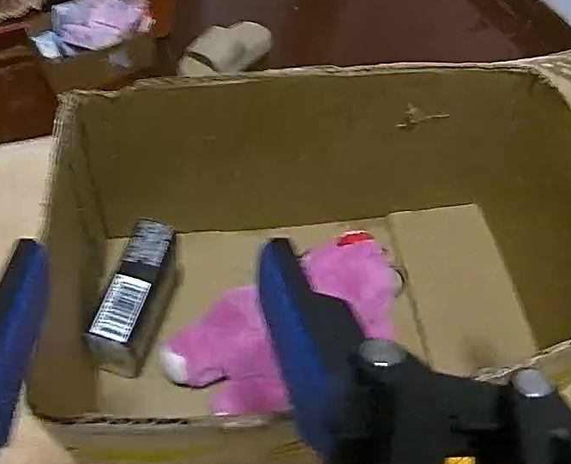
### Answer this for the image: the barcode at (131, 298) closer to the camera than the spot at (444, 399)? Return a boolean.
False

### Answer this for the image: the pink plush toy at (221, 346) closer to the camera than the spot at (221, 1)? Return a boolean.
True

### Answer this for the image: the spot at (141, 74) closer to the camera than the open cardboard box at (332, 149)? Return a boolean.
False

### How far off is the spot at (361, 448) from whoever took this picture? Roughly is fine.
~8 centimeters.

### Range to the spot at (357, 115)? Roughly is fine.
~25 centimeters.

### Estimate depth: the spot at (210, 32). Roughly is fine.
~102 centimeters.

